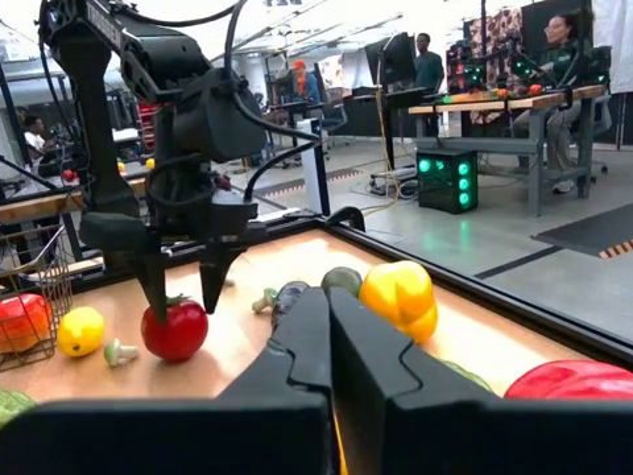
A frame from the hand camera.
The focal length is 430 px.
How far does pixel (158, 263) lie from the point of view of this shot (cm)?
Roughly 39.7 cm

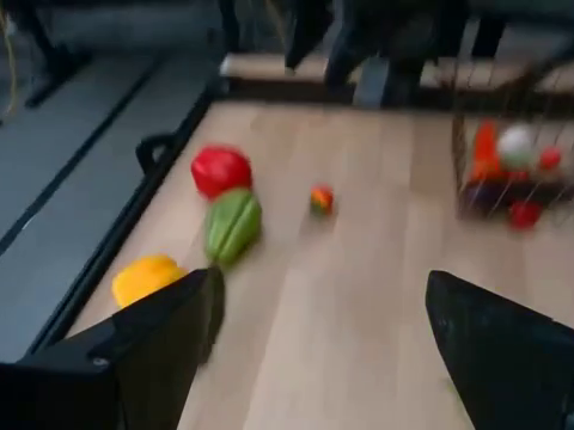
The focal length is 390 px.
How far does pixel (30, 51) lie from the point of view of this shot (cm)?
Roughly 314.3 cm

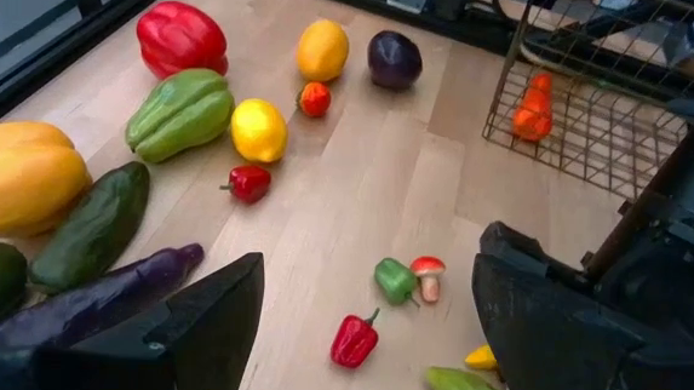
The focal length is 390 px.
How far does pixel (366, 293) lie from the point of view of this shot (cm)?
Roughly 31.8 cm

